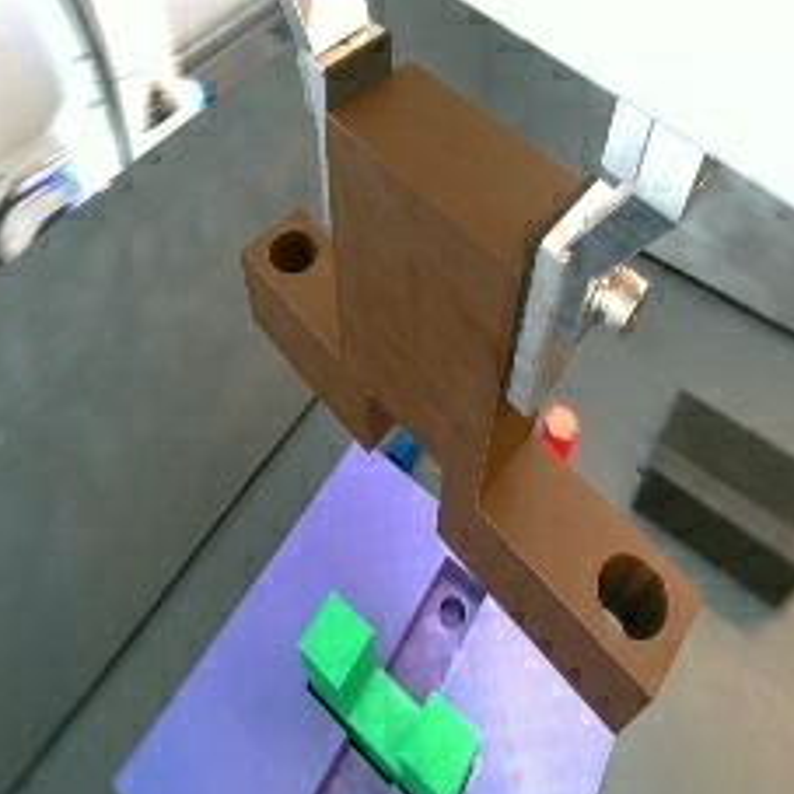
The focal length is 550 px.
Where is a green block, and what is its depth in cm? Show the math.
Location: (438, 753)
Edge pixels: (407, 745), (467, 772)
Span in pixels = √((467 − 407)² + (772 − 745)²) = 66 px
Actual span ≈ 3.1 cm
Distance from the camera = focal length × actual span ÷ span in pixels = 550 × 3.1 ÷ 66 = 25.8 cm
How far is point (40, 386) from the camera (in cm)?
37.4
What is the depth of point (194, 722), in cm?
33.1
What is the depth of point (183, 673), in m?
0.398
